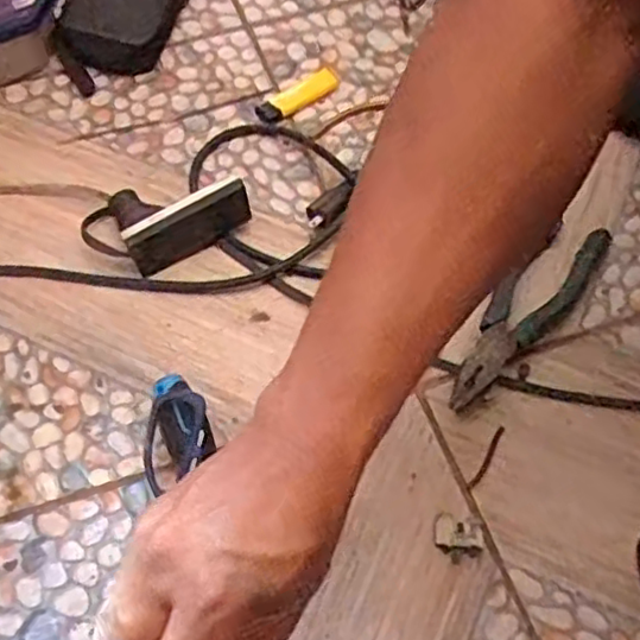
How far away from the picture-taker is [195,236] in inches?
24.18

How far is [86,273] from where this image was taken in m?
0.616

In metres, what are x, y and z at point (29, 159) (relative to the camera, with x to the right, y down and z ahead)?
(-0.253, -0.139, 0.662)

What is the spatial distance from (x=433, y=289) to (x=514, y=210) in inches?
1.87

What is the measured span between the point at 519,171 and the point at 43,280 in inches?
15.99

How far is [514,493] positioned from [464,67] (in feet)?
1.097

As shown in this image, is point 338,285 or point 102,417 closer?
point 338,285

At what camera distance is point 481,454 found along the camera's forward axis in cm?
56.9

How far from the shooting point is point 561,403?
601 mm

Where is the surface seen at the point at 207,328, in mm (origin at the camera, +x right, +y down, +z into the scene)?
(-88, 7, 600)

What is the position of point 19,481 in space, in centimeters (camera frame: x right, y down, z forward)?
(-21.2, 11.4, 52.7)

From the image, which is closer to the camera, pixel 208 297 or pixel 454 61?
pixel 454 61

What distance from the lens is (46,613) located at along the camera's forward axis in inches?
19.13

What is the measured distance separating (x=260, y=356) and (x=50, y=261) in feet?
0.623

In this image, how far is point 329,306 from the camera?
0.349 meters

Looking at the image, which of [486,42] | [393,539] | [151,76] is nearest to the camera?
[486,42]

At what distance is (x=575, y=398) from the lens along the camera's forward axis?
1.984ft

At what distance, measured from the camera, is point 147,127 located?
696 millimetres

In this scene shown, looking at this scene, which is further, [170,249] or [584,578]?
[170,249]

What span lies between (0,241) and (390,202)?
40.5 cm

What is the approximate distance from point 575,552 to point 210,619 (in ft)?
1.152

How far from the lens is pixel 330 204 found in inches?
25.29

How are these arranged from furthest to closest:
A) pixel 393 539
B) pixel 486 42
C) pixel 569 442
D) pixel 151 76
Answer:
1. pixel 151 76
2. pixel 569 442
3. pixel 393 539
4. pixel 486 42
